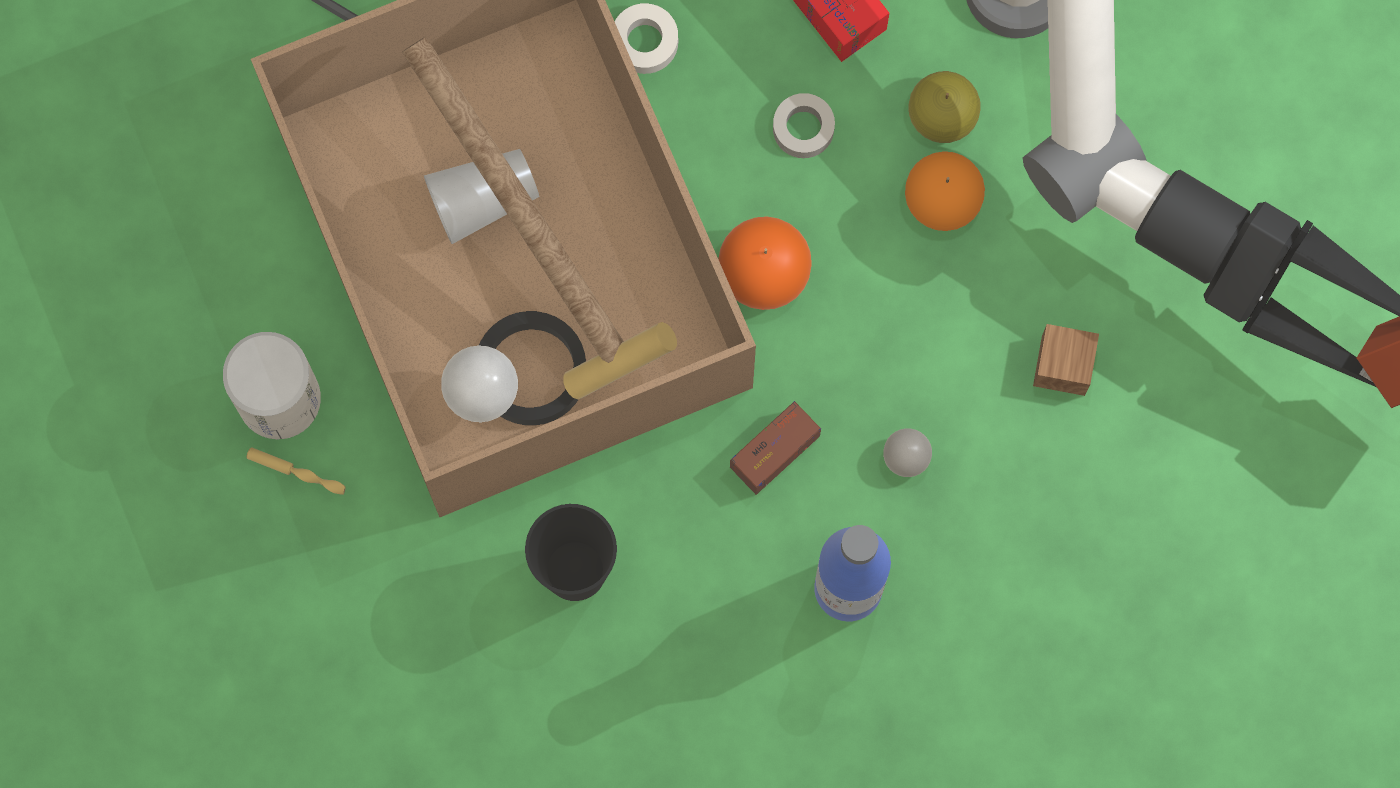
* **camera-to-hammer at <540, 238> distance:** 3.13 meters
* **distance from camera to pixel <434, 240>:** 3.26 meters
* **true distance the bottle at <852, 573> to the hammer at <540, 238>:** 0.40 meters
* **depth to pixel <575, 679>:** 3.18 meters
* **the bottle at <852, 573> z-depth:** 3.02 meters
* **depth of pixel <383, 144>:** 3.28 meters
